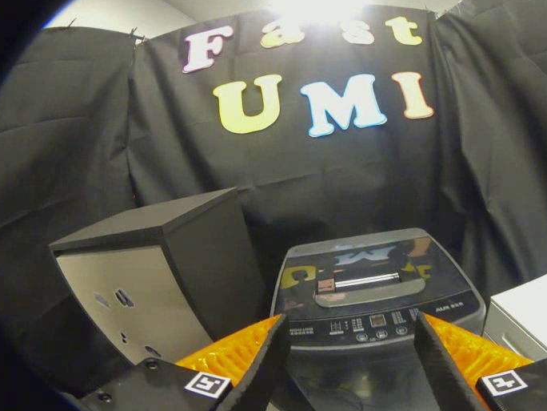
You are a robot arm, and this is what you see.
Find the real distance, not the image one, between pixel (397, 68) and the dark cabinet at (157, 282).
A: 87.6 inches
B: 53.5 inches
B: 53.5 inches
Pixel (301, 22) to pixel (361, 92), how far?
A: 153.0 inches
B: 44.5 inches
C: 82.5 inches
D: 24.0 inches
D: 24.0 inches
In the actual world, pixel (231, 220) is how far from pixel (337, 34)?
A: 6.6 inches
B: 12.8 inches
C: 24.8 inches
D: 47.8 inches
D: 47.8 inches
If I drew a straight line from pixel (372, 24) to pixel (451, 65), how long would it be?
A: 33.8 inches
B: 20.0 inches
C: 57.2 inches
D: 11.9 inches
B: 20.0 inches
